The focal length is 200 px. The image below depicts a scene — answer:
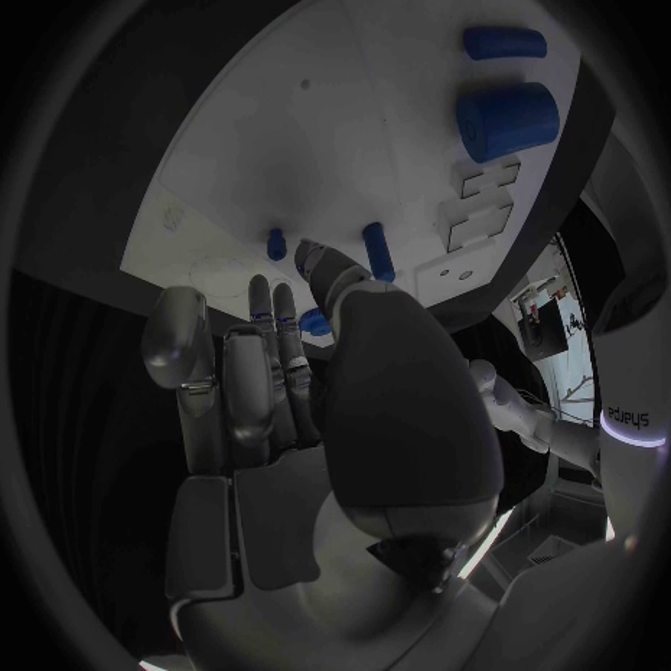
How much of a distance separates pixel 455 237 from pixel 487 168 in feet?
0.204

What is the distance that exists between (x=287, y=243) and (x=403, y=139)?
0.099 metres

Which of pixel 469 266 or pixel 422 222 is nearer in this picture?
pixel 422 222

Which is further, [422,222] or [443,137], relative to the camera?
[422,222]

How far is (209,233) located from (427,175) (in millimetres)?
170

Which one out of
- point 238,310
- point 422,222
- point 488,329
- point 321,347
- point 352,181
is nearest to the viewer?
point 352,181

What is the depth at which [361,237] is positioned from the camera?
0.484 ft

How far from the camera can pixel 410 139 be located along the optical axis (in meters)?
0.093

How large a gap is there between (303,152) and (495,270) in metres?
0.371

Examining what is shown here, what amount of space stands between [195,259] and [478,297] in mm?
549

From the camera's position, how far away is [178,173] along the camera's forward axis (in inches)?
2.68

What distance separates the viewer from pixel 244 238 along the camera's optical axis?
0.122 m

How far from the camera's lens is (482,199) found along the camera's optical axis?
12.0cm

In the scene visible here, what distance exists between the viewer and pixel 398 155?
0.102 metres

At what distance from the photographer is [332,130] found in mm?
75

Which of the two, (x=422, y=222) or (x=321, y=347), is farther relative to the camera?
(x=321, y=347)

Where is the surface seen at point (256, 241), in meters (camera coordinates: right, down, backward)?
(-0.057, -0.054, -0.128)

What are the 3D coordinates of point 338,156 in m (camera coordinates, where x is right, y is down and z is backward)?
(0.002, -0.078, -0.088)

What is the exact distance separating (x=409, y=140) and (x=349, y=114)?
0.159ft

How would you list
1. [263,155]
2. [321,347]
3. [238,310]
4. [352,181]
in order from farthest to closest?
[321,347] → [238,310] → [352,181] → [263,155]

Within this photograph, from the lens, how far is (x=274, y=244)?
0.117 meters

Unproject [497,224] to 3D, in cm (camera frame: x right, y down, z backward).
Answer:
(16.0, -8.7, -14.1)

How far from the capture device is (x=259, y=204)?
0.337ft
